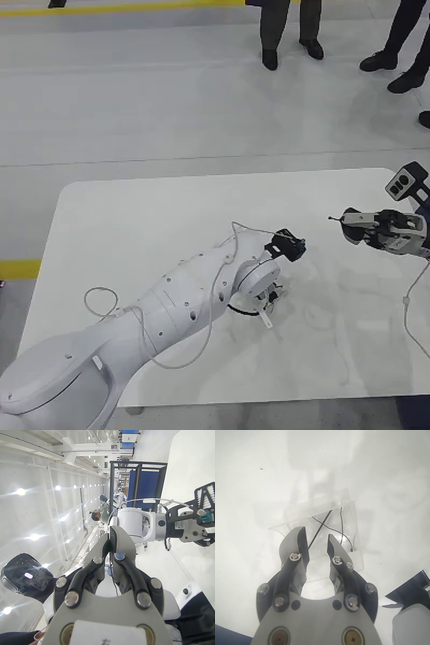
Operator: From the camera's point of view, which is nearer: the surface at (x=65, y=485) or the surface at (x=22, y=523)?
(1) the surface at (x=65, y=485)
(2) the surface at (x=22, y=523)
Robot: 2
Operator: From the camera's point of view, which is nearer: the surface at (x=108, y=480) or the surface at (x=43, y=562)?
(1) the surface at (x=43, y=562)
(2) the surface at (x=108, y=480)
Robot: 1
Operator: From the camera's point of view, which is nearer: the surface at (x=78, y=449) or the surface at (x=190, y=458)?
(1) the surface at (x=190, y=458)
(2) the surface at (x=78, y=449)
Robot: 1
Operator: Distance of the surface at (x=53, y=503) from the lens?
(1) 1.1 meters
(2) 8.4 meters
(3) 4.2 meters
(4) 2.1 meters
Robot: 3
